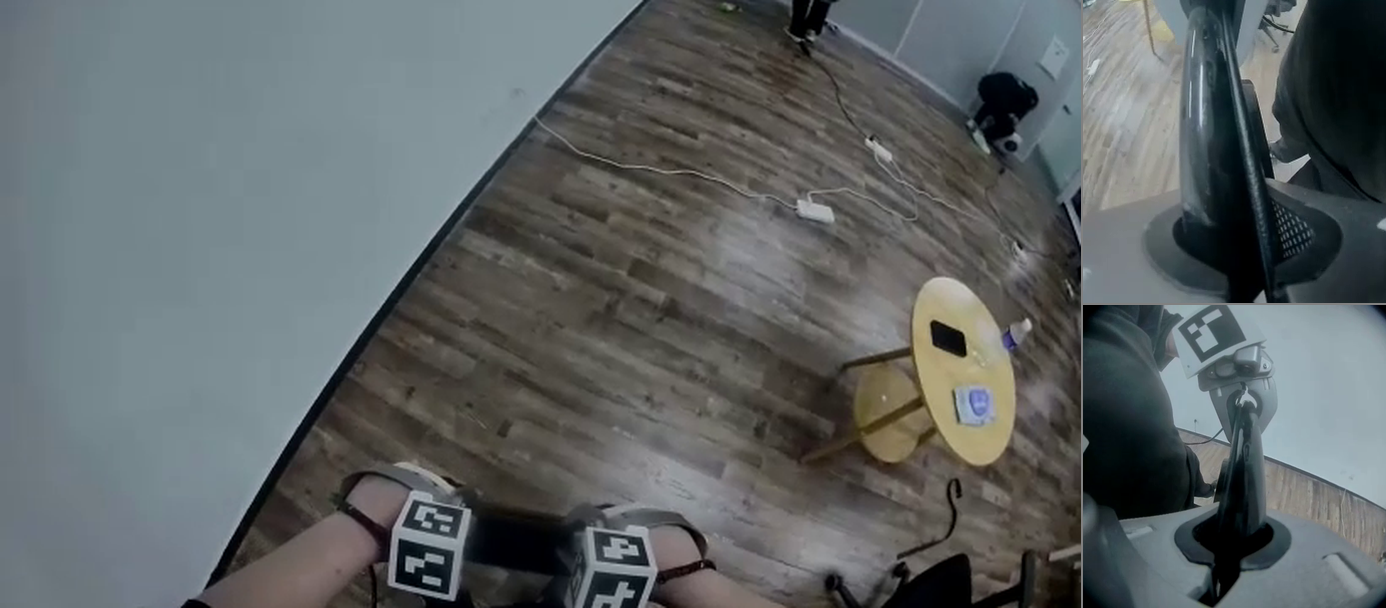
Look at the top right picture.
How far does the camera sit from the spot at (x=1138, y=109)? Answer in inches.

Approx. 44.7 in

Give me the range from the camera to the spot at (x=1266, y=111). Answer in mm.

Approx. 1115 mm

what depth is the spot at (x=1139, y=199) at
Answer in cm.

Approx. 99.1 cm

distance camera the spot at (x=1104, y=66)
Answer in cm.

Approx. 125.3 cm

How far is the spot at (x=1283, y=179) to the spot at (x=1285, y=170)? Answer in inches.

Approx. 2.4 in

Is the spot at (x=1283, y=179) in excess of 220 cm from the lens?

No

